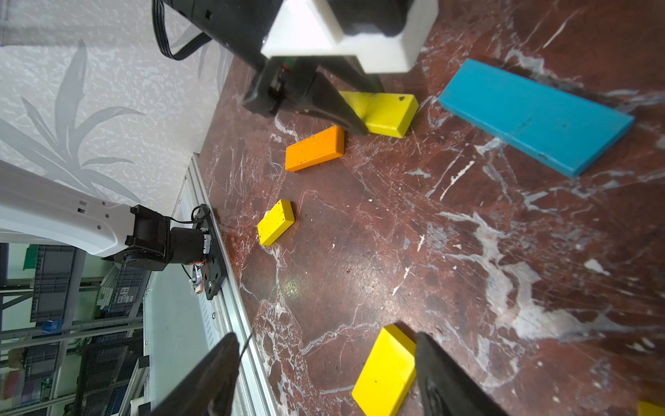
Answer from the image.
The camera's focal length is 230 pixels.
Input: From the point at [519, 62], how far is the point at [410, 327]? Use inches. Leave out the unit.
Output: 7
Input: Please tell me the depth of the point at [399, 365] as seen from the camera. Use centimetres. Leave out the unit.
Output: 16
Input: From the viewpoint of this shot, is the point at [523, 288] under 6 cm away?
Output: Nope
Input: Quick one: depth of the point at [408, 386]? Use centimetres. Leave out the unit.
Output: 16
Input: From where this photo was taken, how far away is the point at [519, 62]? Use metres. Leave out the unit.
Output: 0.15
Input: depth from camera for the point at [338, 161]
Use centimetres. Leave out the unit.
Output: 25
